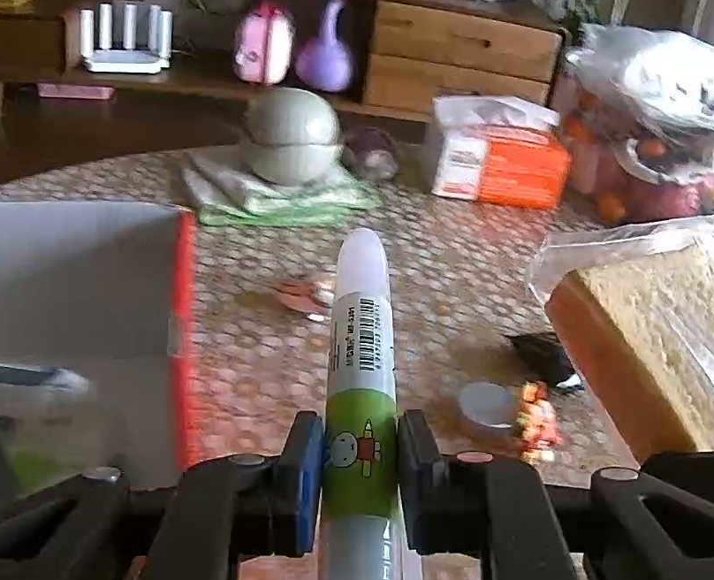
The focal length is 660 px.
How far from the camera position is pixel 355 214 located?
59.8 centimetres

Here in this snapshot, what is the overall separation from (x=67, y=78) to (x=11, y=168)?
0.32 m

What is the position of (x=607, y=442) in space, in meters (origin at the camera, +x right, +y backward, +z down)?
(0.164, -0.406, 0.101)

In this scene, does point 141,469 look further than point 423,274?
No

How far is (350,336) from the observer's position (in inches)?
6.67

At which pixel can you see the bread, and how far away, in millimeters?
[675,353], 174 millimeters

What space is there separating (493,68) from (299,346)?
1.44 meters

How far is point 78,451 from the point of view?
28.5cm

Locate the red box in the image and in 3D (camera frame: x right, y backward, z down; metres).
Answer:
(179, 314), at (-0.078, -0.286, 0.011)

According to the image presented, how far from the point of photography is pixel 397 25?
1.61 meters

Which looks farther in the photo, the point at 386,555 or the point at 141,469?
the point at 141,469

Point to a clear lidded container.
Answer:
(3, 415)

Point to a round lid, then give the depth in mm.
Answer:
[489,403], 404 mm

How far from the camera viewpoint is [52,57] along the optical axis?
1650 millimetres

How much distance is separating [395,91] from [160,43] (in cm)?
69.5

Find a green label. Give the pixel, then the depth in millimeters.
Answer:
(360, 457), 136 millimeters

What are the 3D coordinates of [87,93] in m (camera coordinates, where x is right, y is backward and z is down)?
(-0.848, -1.905, -0.614)

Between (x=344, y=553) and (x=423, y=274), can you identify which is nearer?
(x=344, y=553)

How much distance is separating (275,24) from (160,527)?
1.74 m

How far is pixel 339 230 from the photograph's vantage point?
57.2 centimetres

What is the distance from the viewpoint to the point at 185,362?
0.869 ft

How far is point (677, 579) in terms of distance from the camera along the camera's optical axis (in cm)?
6.3
